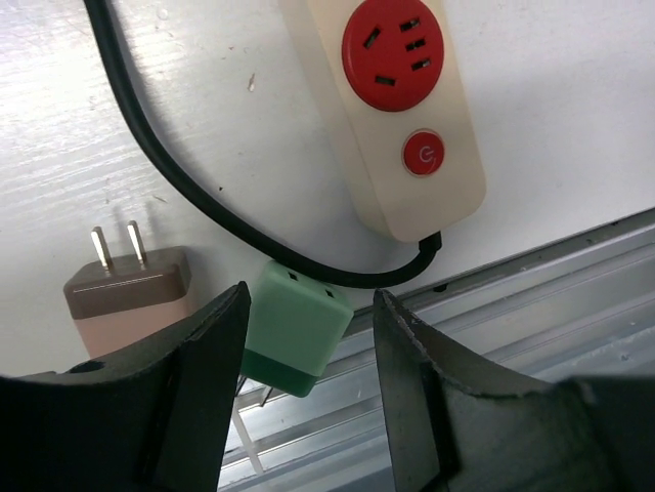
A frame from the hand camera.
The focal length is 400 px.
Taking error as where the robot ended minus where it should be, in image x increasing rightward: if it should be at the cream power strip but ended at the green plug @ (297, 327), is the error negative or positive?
negative
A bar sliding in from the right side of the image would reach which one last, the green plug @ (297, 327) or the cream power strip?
the green plug
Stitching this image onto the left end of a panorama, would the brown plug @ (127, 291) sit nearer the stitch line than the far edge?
no
